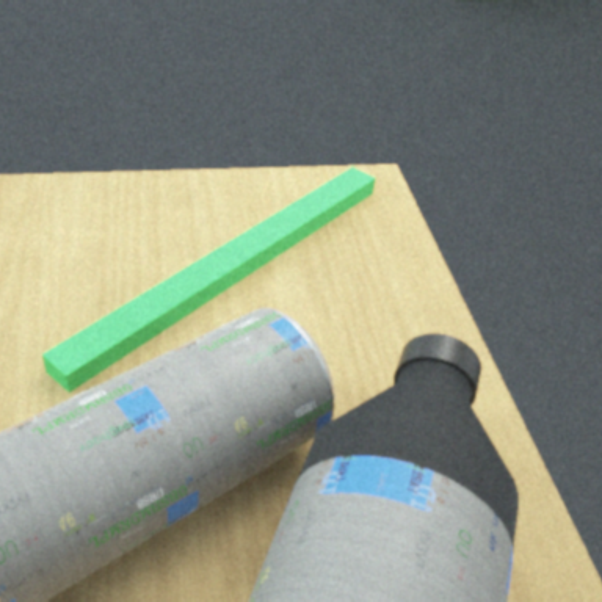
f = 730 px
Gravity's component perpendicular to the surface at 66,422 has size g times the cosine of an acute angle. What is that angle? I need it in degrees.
12 deg.

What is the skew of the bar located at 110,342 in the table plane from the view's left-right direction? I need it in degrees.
50 deg.

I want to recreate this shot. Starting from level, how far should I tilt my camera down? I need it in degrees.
42 deg.

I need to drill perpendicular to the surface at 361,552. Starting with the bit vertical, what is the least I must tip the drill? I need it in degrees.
15 deg.

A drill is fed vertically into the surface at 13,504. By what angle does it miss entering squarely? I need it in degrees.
25 deg.

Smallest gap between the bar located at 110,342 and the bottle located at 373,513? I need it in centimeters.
10.0 cm.

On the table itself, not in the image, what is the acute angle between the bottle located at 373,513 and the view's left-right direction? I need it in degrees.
72 deg.

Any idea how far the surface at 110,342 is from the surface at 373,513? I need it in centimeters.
15.4 cm.

